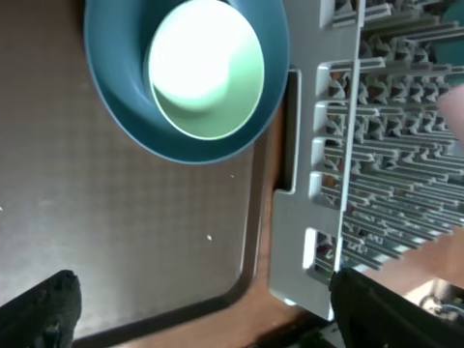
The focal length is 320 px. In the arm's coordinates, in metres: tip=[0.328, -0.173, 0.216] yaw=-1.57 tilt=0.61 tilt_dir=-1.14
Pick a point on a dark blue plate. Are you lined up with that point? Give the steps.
Dark blue plate: at (122, 20)
Where the gripper would land, going straight down: (67, 166)
Gap right in the picture ≈ 0.052 m
Gap up in the picture ≈ 0.126 m
Picture right, in the arm's axes = (cos(yaw), sin(yaw)) = (cos(-1.57), sin(-1.57)) = (0.001, -1.000)
Picture up, in the arm's axes = (-sin(yaw), cos(yaw)) = (1.000, 0.001)
Move = gap right × picture right + gap up × picture up = 0.052 × (0.001, -1.000) + 0.126 × (1.000, 0.001) = (0.126, -0.052) m
Goal = tip + move = (0.328, -0.173) + (0.126, -0.052) = (0.454, -0.225) m
Length of the move = √(0.126² + (-0.052)²) = 0.136 m
Lined up (within 0.02 m)? 0.136 ≥ 0.02, so no
